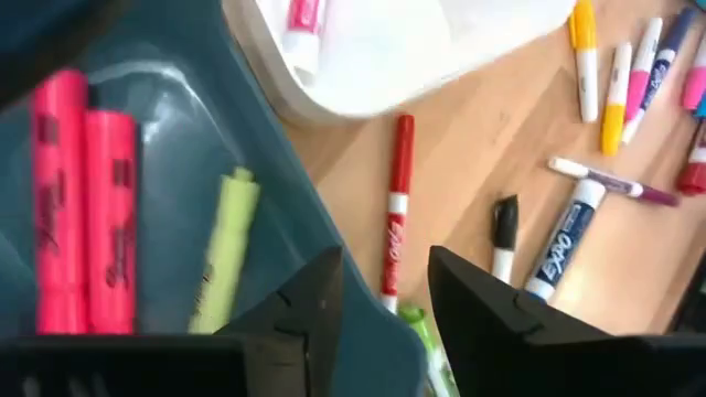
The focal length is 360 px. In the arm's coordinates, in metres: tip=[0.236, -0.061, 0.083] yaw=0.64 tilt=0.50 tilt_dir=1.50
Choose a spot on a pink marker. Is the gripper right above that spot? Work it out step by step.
Pink marker: at (651, 39)
Where the gripper would land: (317, 240)
Offset right in the picture ≈ 0.263 m
Offset up in the picture ≈ 0.149 m
Picture right, in the arm's axes = (cos(yaw), sin(yaw)) = (cos(0.64), sin(0.64)) = (0.802, 0.597)
Picture up, in the arm's axes = (-sin(yaw), cos(yaw)) = (-0.597, 0.802)
Move = offset right × picture right + offset up × picture up = 0.263 × (0.802, 0.597) + 0.149 × (-0.597, 0.802) = (0.122, 0.277) m
New position = tip + move = (0.236, -0.061) + (0.122, 0.277) = (0.358, 0.216) m
Length of the move = √(0.122² + 0.277²) = 0.303 m
Lined up (within 0.02 m)? 0.303 ≥ 0.02, so no
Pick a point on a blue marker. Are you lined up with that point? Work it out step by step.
Blue marker: at (575, 221)
Where the gripper would land: (317, 240)
Offset right in the picture ≈ 0.180 m
Offset up in the picture ≈ 0.008 m
Picture right, in the arm's axes = (cos(yaw), sin(yaw)) = (cos(0.64), sin(0.64)) = (0.802, 0.597)
Picture up, in the arm's axes = (-sin(yaw), cos(yaw)) = (-0.597, 0.802)
Move = offset right × picture right + offset up × picture up = 0.180 × (0.802, 0.597) + 0.008 × (-0.597, 0.802) = (0.140, 0.114) m
New position = tip + move = (0.236, -0.061) + (0.140, 0.114) = (0.376, 0.053) m
Length of the move = √(0.140² + 0.114²) = 0.181 m
Lined up (within 0.02 m)? 0.181 ≥ 0.02, so no
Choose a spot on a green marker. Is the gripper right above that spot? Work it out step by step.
Green marker: at (238, 188)
Where the gripper would land: (317, 240)
Offset right in the picture ≈ -0.042 m
Offset up in the picture ≈ 0.027 m
Picture right, in the arm's axes = (cos(yaw), sin(yaw)) = (cos(0.64), sin(0.64)) = (0.802, 0.597)
Picture up, in the arm's axes = (-sin(yaw), cos(yaw)) = (-0.597, 0.802)
Move = offset right × picture right + offset up × picture up = -0.042 × (0.802, 0.597) + 0.027 × (-0.597, 0.802) = (-0.050, -0.003) m
New position = tip + move = (0.236, -0.061) + (-0.050, -0.003) = (0.186, -0.064) m
Length of the move = √((-0.050)² + (-0.003)²) = 0.050 m
Lined up (within 0.02 m)? 0.050 ≥ 0.02, so no
